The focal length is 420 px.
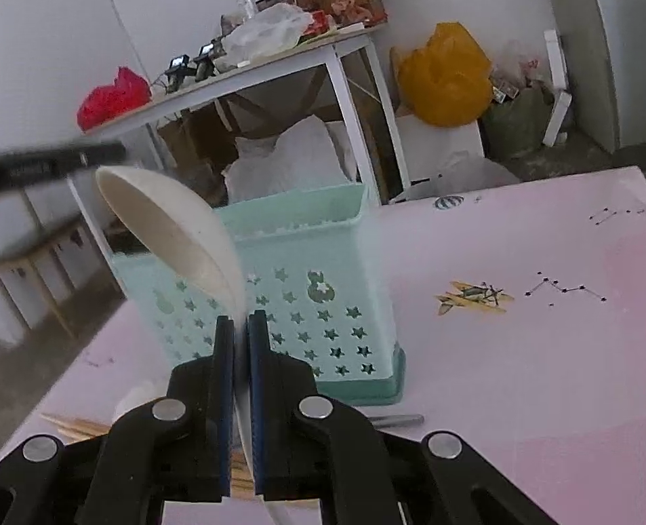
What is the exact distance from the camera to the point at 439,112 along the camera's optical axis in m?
1.565

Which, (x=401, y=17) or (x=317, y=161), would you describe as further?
(x=401, y=17)

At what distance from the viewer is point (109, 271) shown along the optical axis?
195.2 cm

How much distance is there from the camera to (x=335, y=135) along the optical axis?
62.08 inches

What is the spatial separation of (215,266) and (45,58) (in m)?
2.364

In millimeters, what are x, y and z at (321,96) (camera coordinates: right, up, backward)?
(13, 764, -1840)

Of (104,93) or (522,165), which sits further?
(522,165)

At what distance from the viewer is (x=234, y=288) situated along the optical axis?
0.114m

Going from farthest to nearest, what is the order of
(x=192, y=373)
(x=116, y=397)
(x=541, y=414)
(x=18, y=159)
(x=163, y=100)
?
(x=163, y=100)
(x=116, y=397)
(x=541, y=414)
(x=18, y=159)
(x=192, y=373)

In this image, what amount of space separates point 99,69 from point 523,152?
7.708 feet

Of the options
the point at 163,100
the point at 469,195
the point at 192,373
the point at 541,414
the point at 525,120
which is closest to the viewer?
the point at 192,373

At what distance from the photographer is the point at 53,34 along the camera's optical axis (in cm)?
170.5

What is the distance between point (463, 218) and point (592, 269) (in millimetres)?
184

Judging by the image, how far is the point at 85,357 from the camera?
1.410 ft

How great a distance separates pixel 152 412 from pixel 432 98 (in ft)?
5.523

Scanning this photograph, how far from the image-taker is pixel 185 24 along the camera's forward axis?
2.064 metres

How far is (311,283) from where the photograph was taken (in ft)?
0.802

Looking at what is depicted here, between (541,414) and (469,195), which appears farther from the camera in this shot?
(469,195)

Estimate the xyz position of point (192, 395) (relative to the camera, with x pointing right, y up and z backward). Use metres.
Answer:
(-0.028, -0.030, -0.086)

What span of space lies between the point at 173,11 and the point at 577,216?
245.9cm

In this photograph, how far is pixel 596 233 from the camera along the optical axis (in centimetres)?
35.9

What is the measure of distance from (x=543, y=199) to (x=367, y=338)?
1.073 ft

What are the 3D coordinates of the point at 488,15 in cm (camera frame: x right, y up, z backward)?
(86.8, 114.3, -165.7)
